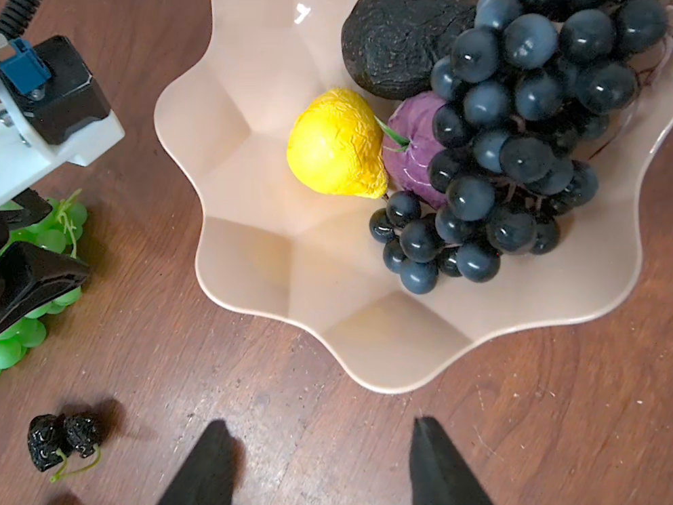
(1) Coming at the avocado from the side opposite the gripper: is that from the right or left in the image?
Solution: right
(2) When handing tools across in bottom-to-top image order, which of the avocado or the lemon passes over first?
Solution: the lemon
